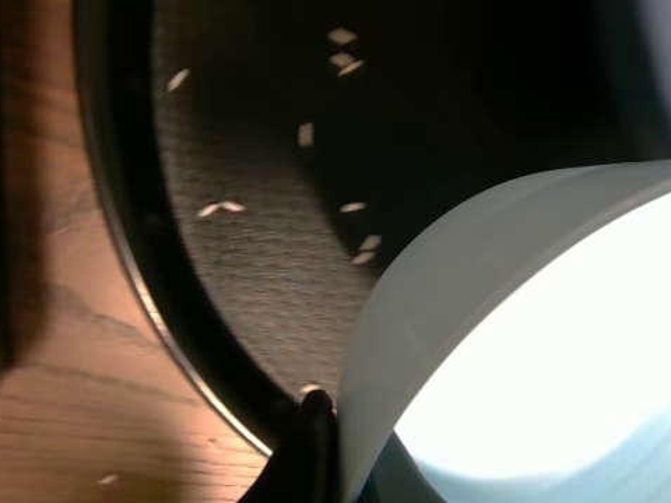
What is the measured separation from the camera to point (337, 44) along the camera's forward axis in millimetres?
146

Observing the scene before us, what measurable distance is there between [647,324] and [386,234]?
0.08m

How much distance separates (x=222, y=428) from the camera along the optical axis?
17.9 cm

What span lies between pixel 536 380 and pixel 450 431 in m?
0.03

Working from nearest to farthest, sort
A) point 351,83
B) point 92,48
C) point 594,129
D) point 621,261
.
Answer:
point 621,261 → point 92,48 → point 351,83 → point 594,129

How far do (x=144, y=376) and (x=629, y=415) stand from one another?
6.12 inches

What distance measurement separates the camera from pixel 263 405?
170mm

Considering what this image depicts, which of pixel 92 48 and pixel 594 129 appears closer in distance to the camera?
pixel 92 48

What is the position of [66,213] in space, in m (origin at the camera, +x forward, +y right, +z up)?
(0.145, -0.086, 0.012)

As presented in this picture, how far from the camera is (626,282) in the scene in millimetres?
111

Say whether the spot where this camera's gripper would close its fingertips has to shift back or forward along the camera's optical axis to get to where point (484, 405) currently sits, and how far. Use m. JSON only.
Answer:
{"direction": "forward", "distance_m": 0.024}

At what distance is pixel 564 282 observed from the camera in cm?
11.3

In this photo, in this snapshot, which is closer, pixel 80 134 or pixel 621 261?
pixel 621 261

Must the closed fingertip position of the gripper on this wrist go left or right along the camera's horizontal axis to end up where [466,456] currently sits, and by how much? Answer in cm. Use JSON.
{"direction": "right", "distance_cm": 3.5}

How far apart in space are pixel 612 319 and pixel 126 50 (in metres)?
0.15

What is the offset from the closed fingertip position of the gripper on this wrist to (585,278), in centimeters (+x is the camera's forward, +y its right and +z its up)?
(1.7, 6.2, 2.7)

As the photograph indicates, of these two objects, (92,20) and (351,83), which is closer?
(92,20)

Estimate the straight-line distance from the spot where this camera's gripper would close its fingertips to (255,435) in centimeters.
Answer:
7.6

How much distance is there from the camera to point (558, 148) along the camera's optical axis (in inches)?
6.70

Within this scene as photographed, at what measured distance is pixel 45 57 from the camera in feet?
0.44

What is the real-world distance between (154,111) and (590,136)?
0.514ft

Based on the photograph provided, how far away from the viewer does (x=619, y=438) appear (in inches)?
4.68

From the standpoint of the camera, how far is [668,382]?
0.379 feet

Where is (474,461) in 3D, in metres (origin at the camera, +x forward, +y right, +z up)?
(0.122, 0.038, -0.057)

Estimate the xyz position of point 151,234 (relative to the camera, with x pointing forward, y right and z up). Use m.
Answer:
(0.147, -0.059, 0.006)

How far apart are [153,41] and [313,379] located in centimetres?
12.8

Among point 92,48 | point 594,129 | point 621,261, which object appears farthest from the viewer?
point 594,129
